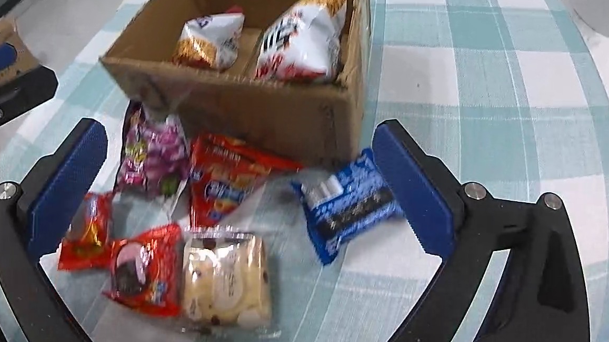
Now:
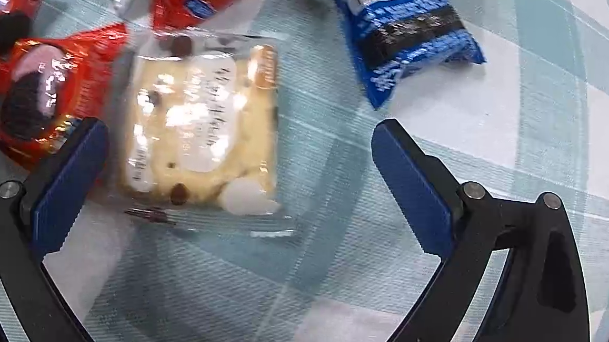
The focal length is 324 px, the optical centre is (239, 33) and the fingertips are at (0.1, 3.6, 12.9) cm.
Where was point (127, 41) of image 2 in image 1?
[179, 233]
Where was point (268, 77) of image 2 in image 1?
[258, 256]
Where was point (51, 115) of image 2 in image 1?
[145, 281]
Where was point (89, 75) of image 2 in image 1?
[162, 256]
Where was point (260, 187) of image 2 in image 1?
[257, 314]
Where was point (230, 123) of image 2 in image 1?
[239, 283]
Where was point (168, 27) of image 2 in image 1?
[200, 227]
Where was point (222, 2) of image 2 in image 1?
[232, 209]
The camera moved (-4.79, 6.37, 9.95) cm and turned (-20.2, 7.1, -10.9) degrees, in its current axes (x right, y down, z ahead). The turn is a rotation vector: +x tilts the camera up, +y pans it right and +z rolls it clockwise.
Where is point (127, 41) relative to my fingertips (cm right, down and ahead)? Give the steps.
Match in image 1: (179, 233)
Lens distortion: too large to triangulate
Estimated depth ≈ 16.0 cm
Right of the camera ≈ -5.8 cm
Down from the camera ≈ 0.4 cm
Offset = (right, down, depth) − fingertips = (-5.8, 0.4, 16.0) − (0.1, 3.6, 12.9) = (-5.9, -3.2, 3.1) cm
Between the fingers? no
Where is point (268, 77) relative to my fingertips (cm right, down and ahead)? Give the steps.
Match in image 1: (258, 256)
Lens distortion: noticeable, but triangulation still works here
Corrected for the turn = (258, 256) rotated by (20.2, -7.1, 10.9) degrees = (191, 113)
Shift in x = 191 − 268 = -77 px
Pixels from centre = 191 − 239 = -48 px
Depth = (focal length × move right − pixels from centre × move ahead) ÷ shift = (324 × (-4.79) − (-48) × 9.95) ÷ (-77) = (-1551.96 − (-477.6)) ÷ (-77) = -1074.36 ÷ (-77) = 14.0 cm
Right of the camera = (x − centre x) × depth ÷ focal length = (268 − 239) × 14.0 ÷ 324 = 1.3 cm
Down from the camera = (y − centre y) × depth ÷ focal length = (77 − 33) × 14.0 ÷ 324 = 1.9 cm
Offset = (right, down, depth) − fingertips = (1.3, 1.9, 14.0) − (0.1, 3.6, 12.9) = (1.2, -1.7, 1.1) cm
Between the fingers? maybe
